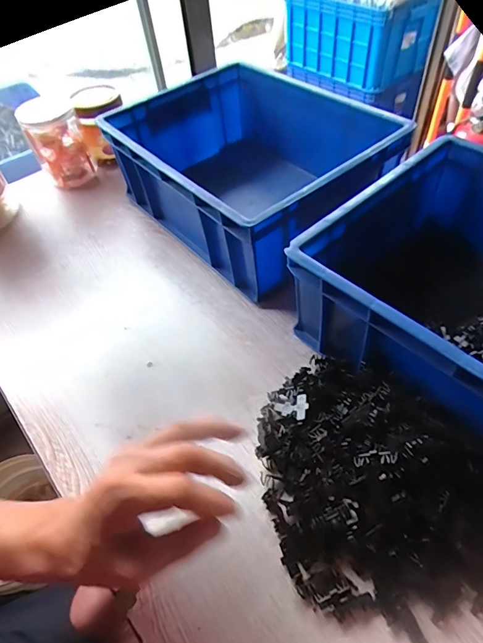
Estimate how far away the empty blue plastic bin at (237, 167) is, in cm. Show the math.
Edge pixels: (408, 118), (240, 291)
Physical size ≈ 33.7 cm
Apparent size = sqrt((408 - 240)^2 + (291 - 118)^2) = 241 px
Focal length ≈ 410 px
Distance from the camera = focal length * physical size / apparent size = 410 * 33.7 / 241 = 57.3 cm
